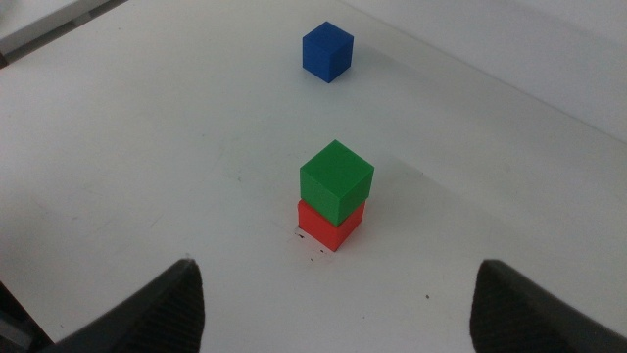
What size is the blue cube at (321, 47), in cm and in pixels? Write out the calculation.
True span: about 8.2 cm
Edges: (303, 37), (350, 65)
Span in pixels = sqrt((350 - 303)^2 + (65 - 37)^2) = 55 px
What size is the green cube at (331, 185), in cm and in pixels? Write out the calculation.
True span: about 6.5 cm
Edges: (314, 207), (357, 155)
Span in pixels = sqrt((357 - 314)^2 + (207 - 155)^2) = 67 px
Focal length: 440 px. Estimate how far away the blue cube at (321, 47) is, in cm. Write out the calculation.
Depth = focal length * true span / span in pixels = 440 * 8.2 / 55 = 65.6 cm
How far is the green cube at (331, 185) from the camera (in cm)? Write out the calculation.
Depth = focal length * true span / span in pixels = 440 * 6.5 / 67 = 42.7 cm
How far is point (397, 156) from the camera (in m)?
0.56
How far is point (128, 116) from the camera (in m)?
0.57
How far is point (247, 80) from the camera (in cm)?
62.3
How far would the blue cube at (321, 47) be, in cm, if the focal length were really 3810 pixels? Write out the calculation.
Depth = focal length * true span / span in pixels = 3810 * 8.2 / 55 = 568.0 cm
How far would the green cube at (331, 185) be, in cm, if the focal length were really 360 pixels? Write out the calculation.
Depth = focal length * true span / span in pixels = 360 * 6.5 / 67 = 34.9 cm
